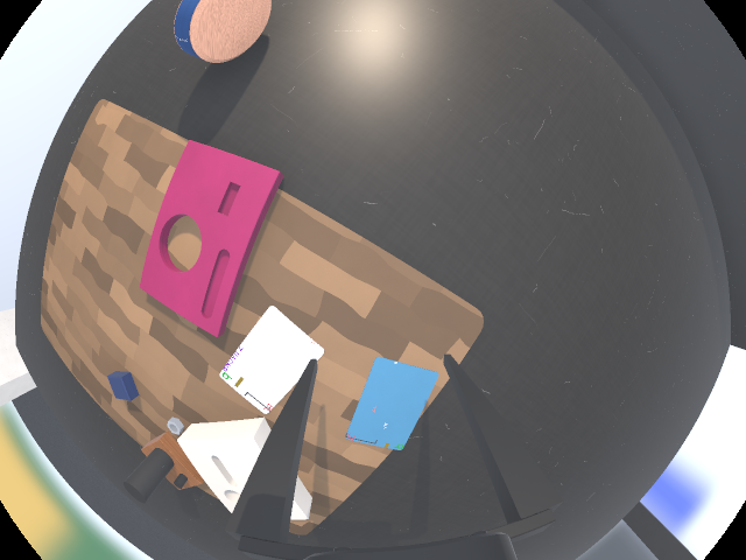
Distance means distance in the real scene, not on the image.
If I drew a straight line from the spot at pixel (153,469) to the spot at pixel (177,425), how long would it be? 0.061 meters
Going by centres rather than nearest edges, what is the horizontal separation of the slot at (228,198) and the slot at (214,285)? 0.064 meters
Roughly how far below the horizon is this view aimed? 83 deg
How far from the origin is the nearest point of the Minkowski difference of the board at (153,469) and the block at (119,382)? 0.050 meters
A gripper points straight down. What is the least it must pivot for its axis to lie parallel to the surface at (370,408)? 90 deg
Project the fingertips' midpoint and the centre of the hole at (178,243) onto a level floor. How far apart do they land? 0.173 meters
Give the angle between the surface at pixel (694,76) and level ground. 90 deg
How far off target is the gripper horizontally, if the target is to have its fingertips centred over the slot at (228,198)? 0.151 meters
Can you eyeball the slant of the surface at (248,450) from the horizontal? 0 deg
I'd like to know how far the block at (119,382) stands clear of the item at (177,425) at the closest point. 0.047 meters
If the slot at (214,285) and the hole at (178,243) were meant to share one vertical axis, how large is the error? 0.047 meters
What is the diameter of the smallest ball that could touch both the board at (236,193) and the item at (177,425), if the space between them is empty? 0.123 meters
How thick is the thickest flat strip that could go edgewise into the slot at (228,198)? 0.010 meters
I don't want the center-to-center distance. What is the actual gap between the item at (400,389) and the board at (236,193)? 0.119 meters
